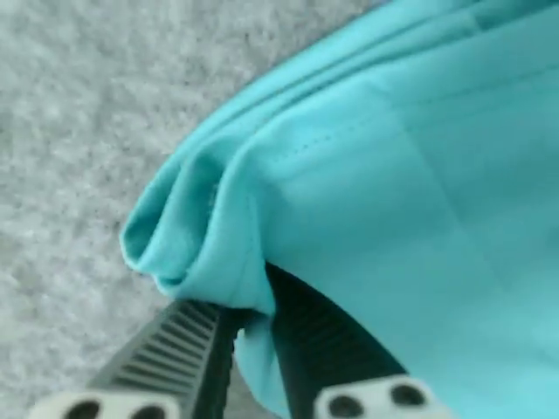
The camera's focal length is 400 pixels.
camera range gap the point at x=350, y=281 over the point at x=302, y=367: 0.055 meters
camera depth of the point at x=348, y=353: 0.092 meters
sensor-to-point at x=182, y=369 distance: 0.086 meters
